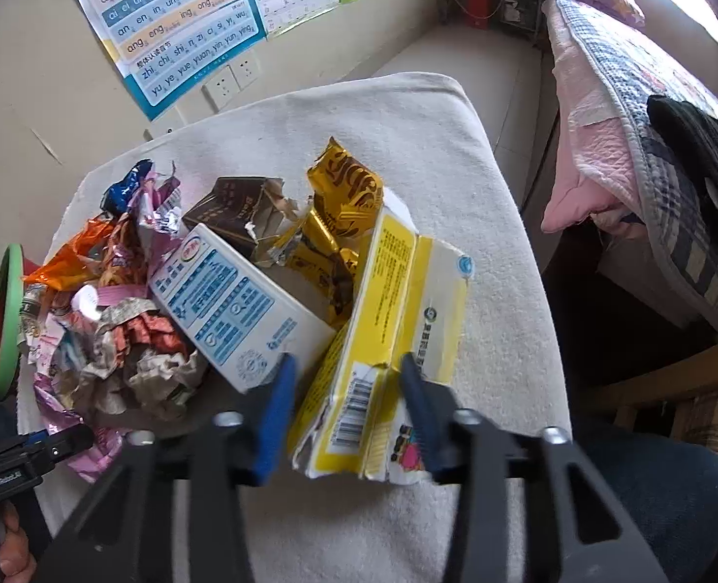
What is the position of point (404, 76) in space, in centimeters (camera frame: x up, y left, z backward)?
(23.2, -5.2, -26.5)

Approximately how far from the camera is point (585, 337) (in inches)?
10.90

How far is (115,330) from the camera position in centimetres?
11.7

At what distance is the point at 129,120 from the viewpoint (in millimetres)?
397

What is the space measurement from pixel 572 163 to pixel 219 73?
0.729 metres

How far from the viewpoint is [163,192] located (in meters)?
0.193

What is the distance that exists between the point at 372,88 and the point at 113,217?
0.274 metres

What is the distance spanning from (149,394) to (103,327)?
0.043 meters

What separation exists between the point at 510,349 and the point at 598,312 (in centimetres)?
23.2

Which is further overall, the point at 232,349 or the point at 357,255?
the point at 357,255

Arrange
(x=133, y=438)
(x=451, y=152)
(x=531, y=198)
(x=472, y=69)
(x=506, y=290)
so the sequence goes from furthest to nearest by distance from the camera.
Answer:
(x=472, y=69) → (x=531, y=198) → (x=451, y=152) → (x=506, y=290) → (x=133, y=438)

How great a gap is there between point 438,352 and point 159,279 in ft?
0.518

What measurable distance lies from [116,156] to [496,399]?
0.696m

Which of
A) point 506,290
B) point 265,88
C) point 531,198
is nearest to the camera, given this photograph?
point 506,290

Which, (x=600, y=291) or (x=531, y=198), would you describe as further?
(x=531, y=198)

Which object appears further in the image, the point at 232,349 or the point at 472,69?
the point at 472,69

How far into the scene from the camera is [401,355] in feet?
0.414

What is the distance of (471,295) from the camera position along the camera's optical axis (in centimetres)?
17.0

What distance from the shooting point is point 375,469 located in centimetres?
11.2

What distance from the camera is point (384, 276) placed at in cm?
12.9

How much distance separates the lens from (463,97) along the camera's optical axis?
0.252 m

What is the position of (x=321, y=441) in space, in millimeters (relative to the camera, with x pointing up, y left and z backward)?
(-56, 13, -103)

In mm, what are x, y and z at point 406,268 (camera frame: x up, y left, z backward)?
(10, -22, -136)
